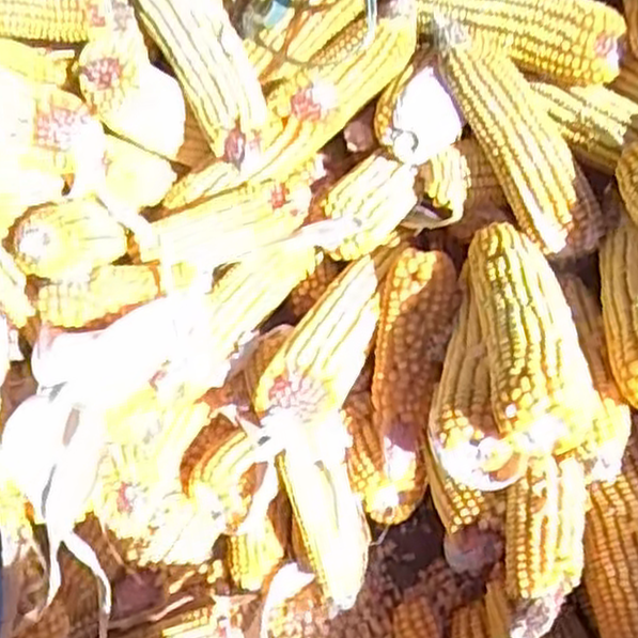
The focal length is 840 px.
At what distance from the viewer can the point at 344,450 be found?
2.036 feet

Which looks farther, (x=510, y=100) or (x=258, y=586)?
(x=258, y=586)

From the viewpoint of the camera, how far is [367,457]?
610 millimetres

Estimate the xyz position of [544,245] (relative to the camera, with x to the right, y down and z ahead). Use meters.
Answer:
(0.154, -0.050, 0.573)

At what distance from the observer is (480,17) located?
59.5 centimetres

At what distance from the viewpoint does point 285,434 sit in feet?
1.83

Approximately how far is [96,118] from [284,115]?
130mm

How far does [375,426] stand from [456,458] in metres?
0.10

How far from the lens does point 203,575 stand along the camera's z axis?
2.321ft

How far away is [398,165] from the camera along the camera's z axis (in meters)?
0.64

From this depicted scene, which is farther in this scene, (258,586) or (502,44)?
(258,586)

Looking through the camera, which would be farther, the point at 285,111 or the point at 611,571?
the point at 285,111

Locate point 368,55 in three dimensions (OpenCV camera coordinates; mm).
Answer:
(35, -191, 606)

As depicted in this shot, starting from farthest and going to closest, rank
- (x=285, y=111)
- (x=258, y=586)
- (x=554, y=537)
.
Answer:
1. (x=258, y=586)
2. (x=285, y=111)
3. (x=554, y=537)

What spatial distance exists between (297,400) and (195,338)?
10.3 centimetres

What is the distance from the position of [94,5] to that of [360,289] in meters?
0.28

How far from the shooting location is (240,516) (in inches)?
24.70

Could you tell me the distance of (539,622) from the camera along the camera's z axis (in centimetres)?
47.7

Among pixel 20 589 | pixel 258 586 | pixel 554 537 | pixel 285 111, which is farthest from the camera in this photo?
pixel 258 586

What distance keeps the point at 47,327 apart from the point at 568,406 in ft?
1.10

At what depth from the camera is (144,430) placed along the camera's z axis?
58.1cm

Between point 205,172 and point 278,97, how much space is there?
101 millimetres

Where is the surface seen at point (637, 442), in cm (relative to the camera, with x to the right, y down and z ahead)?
(21.1, 8.2, 55.4)
